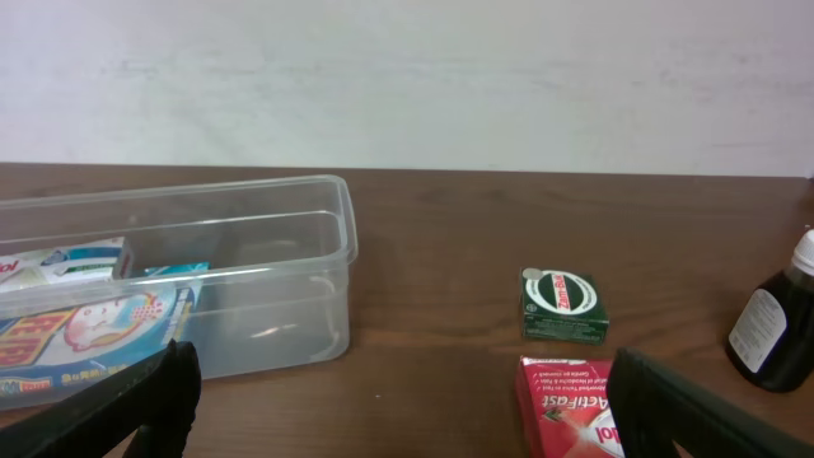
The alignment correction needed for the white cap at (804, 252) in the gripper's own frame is 25 cm right and 5 cm down.
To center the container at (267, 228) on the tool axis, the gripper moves 10 cm left and 6 cm down.
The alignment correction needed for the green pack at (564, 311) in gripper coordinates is 12 cm right and 12 cm down.
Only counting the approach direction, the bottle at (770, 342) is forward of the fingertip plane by 15 cm.
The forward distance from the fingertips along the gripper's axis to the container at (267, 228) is 21 cm.
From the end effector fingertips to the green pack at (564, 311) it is 26 cm.
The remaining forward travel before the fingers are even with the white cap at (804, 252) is 15 cm.
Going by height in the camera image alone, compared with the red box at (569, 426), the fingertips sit higher.
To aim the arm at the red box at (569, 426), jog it 9 cm right and 12 cm down.
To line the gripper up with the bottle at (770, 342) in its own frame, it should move 24 cm right and 11 cm down.
